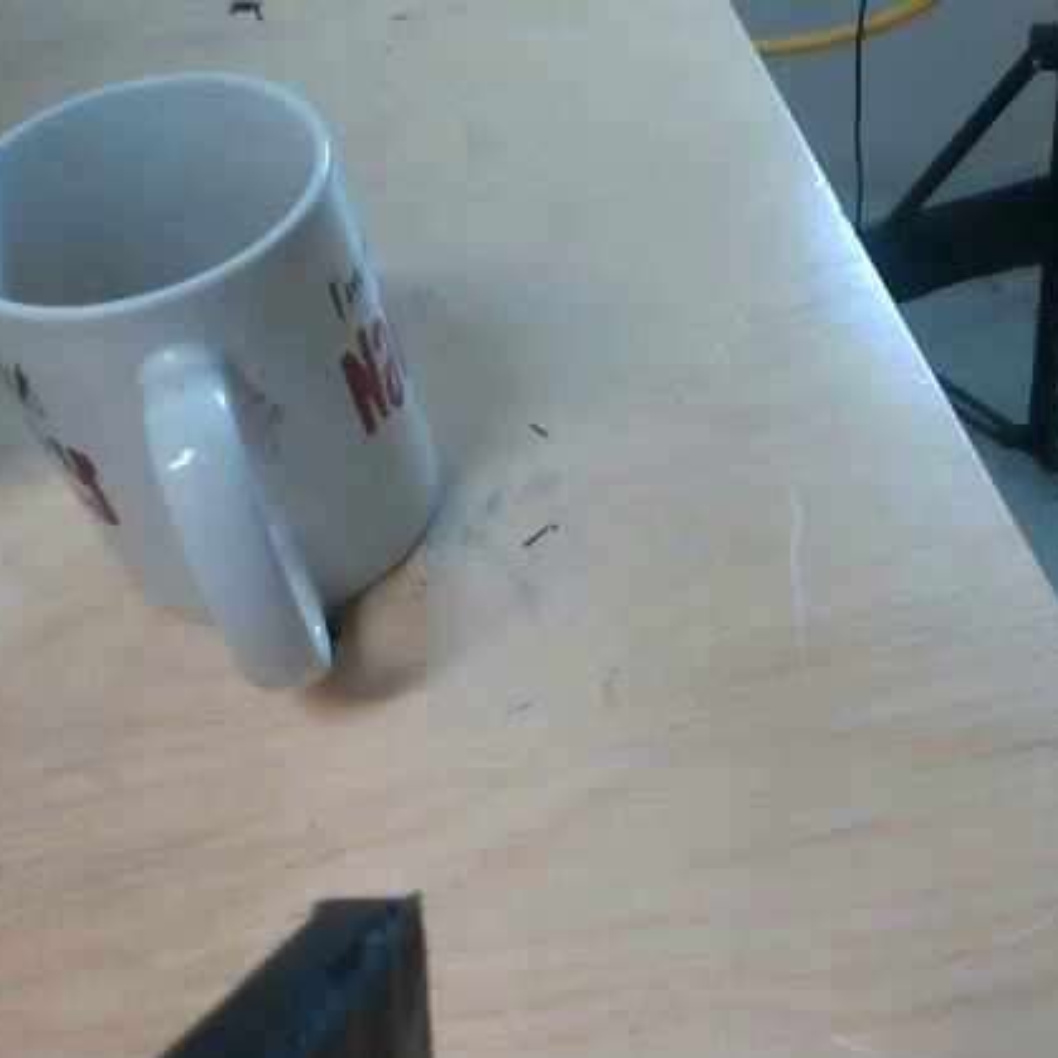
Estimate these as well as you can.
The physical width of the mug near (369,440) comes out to 77 mm.
